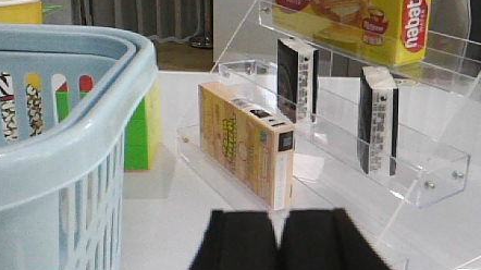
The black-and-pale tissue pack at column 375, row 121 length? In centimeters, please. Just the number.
8.2
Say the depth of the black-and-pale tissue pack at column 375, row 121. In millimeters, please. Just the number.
409
